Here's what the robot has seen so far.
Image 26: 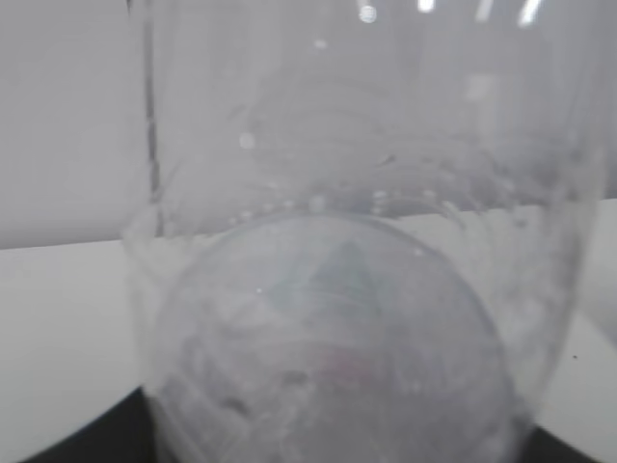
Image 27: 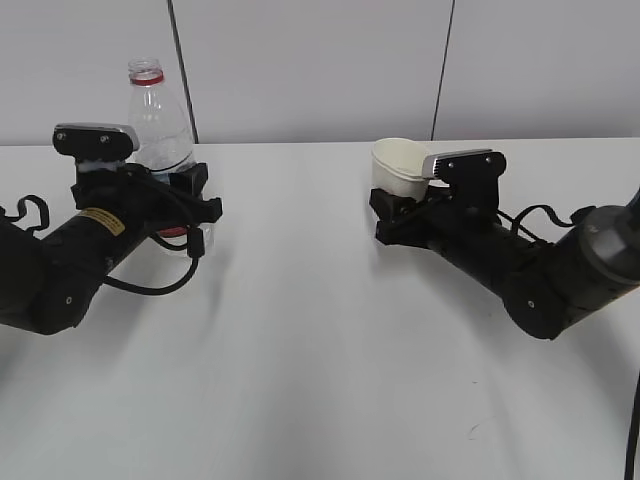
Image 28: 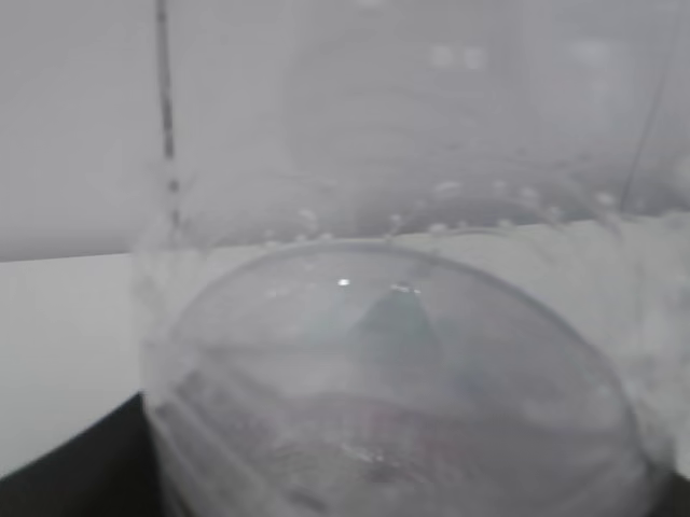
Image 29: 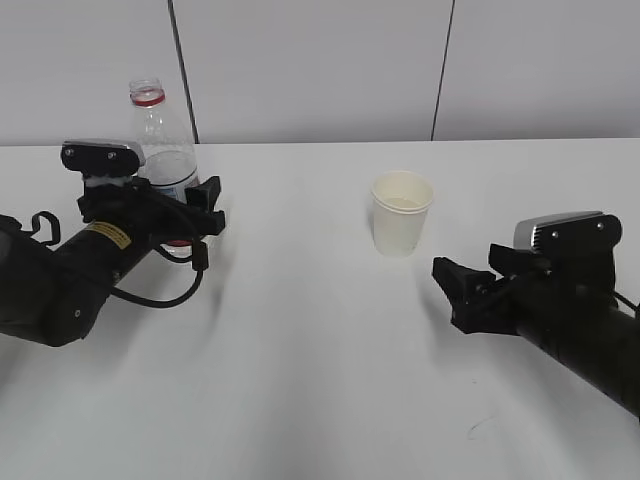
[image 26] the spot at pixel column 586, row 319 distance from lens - 31.4 centimetres
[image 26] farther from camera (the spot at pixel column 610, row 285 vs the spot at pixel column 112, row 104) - the spot at pixel column 610, row 285
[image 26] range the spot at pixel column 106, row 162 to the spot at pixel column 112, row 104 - 4.1 centimetres
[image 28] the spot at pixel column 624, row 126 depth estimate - 43.3 centimetres
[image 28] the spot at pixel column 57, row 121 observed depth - 29.8 centimetres
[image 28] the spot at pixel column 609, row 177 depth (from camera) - 45.6 centimetres
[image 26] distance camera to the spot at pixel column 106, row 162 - 32.5 centimetres
